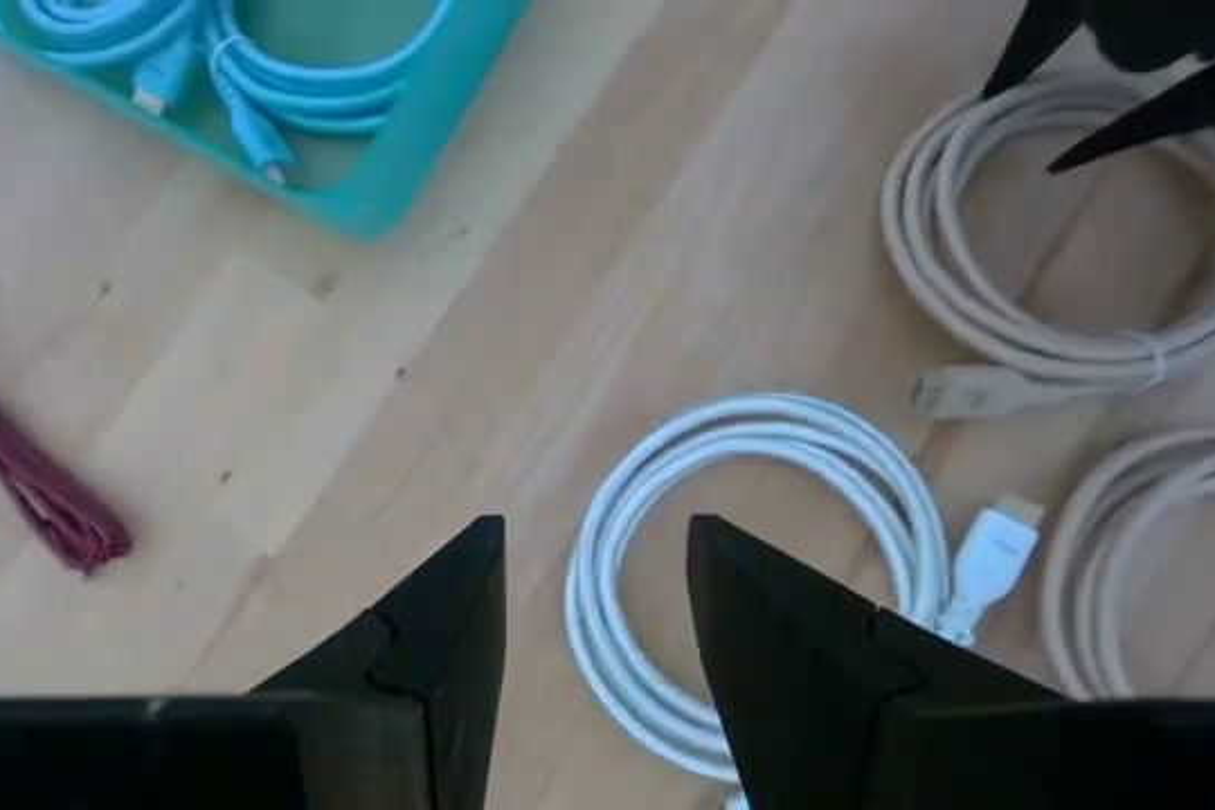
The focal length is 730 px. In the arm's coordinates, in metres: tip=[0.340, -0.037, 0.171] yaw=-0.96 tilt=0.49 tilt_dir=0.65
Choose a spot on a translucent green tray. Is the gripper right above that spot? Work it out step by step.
Translucent green tray: pixel (367, 172)
Where the gripper would land: (563, 524)
Error right in the picture: about -0.073 m
Error up in the picture: about 0.133 m
Picture right, in the arm's axes = (cos(yaw), sin(yaw)) = (cos(-0.96), sin(-0.96)) = (0.574, -0.819)
Picture up, in the arm's axes = (-sin(yaw), cos(yaw)) = (0.819, 0.574)
Move = error right * picture right + error up * picture up = -0.073 * (0.574, -0.819) + 0.133 * (0.819, 0.574) = (0.067, 0.136) m
New position = tip + move = (0.340, -0.037) + (0.067, 0.136) = (0.407, 0.099) m
Length of the move = sqrt(0.067^2 + 0.136^2) = 0.152 m
Lined up (within 0.02 m)? 0.152 >= 0.02, so no
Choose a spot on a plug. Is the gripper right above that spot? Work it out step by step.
Plug: pixel (1002, 538)
Where the gripper would land: (563, 524)
Error right in the picture: about 0.156 m
Error up in the picture: about -0.005 m
Picture right, in the arm's axes = (cos(yaw), sin(yaw)) = (cos(-0.96), sin(-0.96)) = (0.574, -0.819)
Picture up, in the arm's axes = (-sin(yaw), cos(yaw)) = (0.819, 0.574)
Move = error right * picture right + error up * picture up = 0.156 * (0.574, -0.819) + (-0.005) * (0.819, 0.574) = (0.085, -0.131) m
New position = tip + move = (0.340, -0.037) + (0.085, -0.131) = (0.425, -0.168) m
Length of the move = sqrt(0.085^2 + (-0.131)^2) = 0.156 m
Lined up (within 0.02 m)? 0.156 >= 0.02, so no
